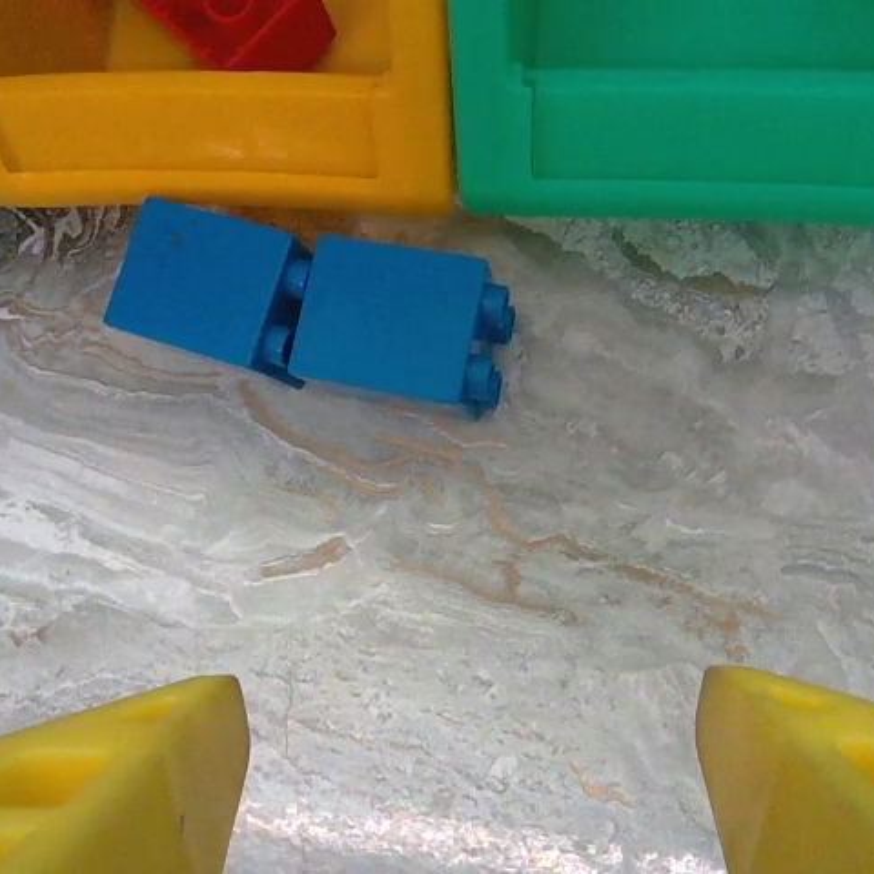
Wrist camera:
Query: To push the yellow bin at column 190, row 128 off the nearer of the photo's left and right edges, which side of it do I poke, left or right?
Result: Right
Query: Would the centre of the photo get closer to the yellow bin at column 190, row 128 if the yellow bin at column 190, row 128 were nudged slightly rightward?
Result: Yes
